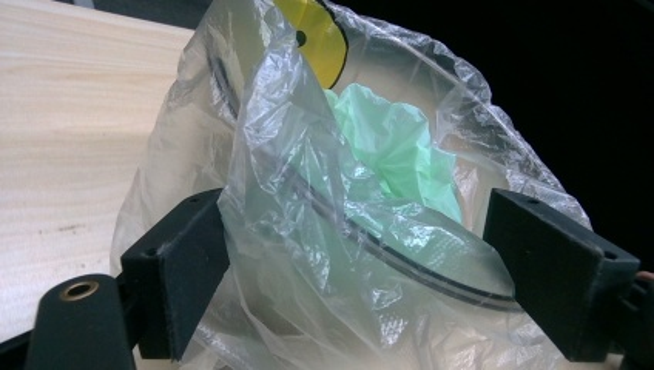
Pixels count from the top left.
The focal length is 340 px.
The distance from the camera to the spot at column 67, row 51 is 28.2 centimeters.
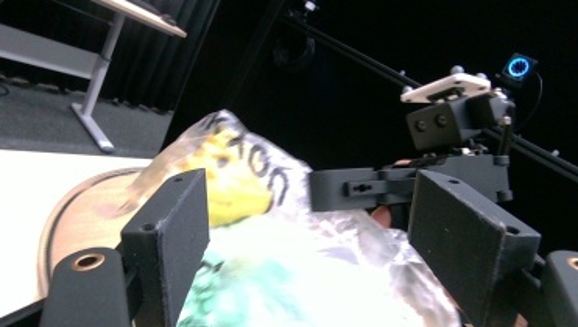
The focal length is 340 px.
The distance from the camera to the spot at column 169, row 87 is 263.6 centimeters.
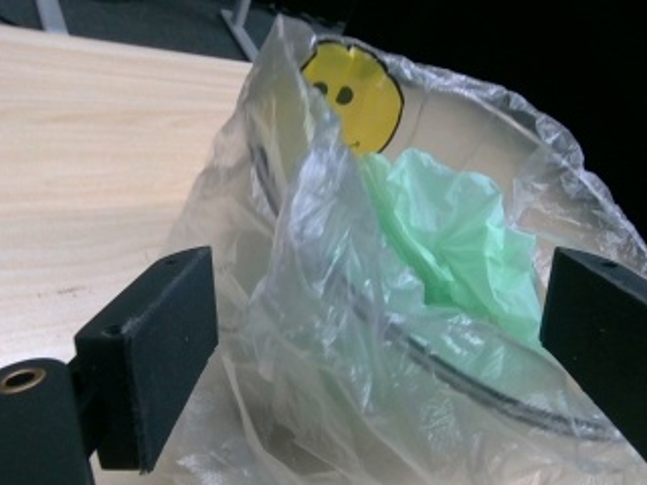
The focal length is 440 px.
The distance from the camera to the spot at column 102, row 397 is 6.5 centimeters.
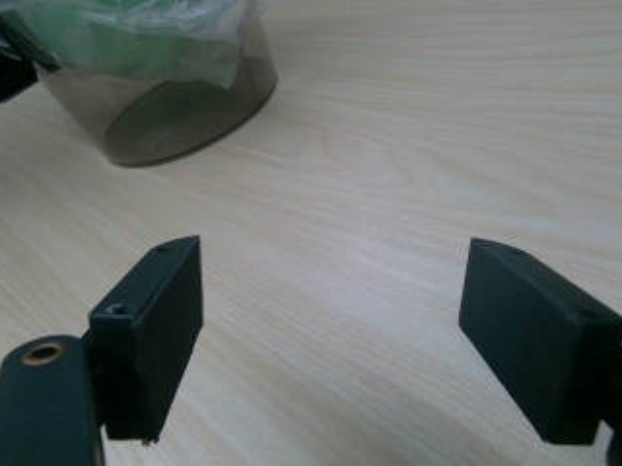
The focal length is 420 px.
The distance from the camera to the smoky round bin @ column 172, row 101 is 24.4 centimeters.
